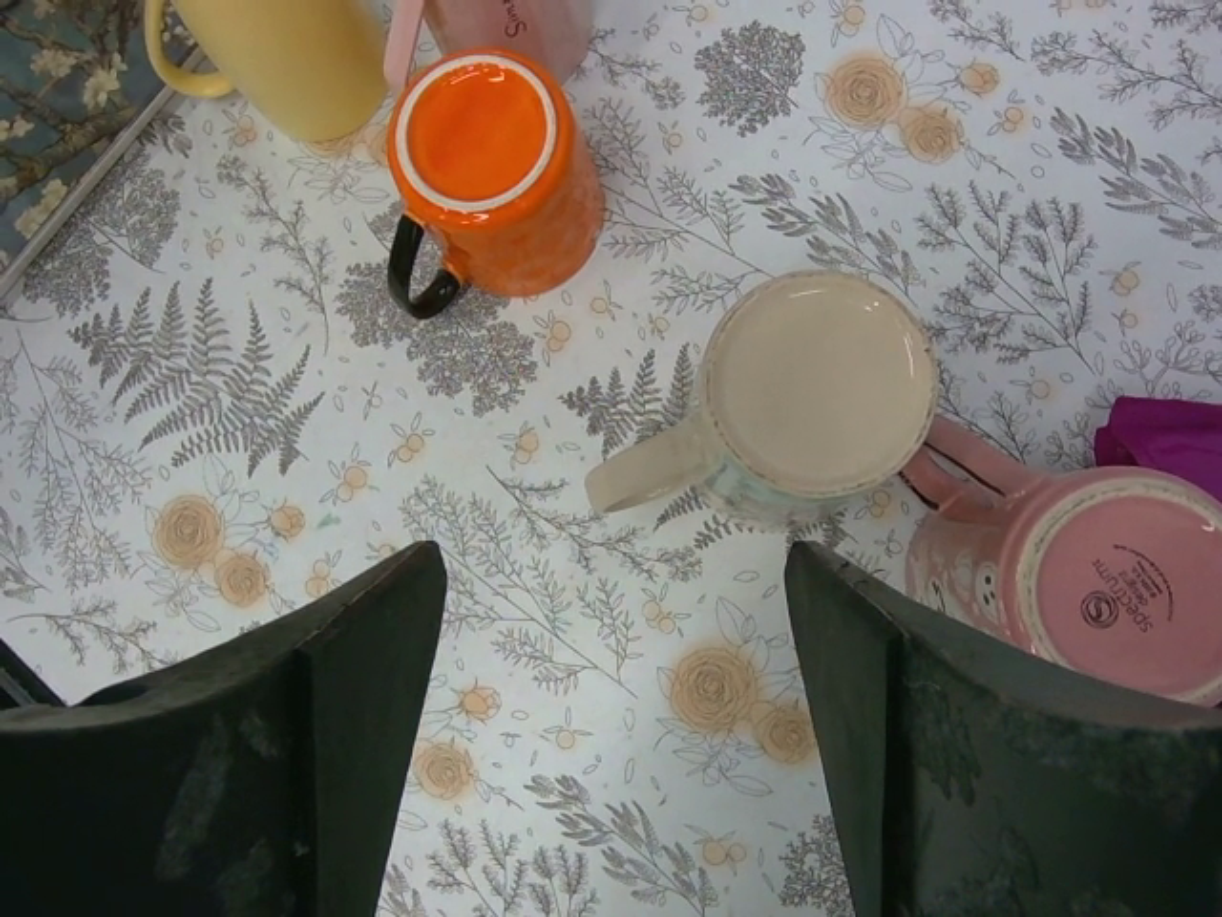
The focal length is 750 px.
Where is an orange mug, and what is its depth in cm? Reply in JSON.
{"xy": [489, 161], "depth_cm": 31.3}
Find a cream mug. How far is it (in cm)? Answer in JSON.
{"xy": [302, 58], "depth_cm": 35.4}
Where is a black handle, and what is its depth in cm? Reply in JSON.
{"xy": [443, 291], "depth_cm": 37.9}
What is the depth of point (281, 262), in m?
0.41
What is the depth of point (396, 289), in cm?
34.8
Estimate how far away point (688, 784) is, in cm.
36.3
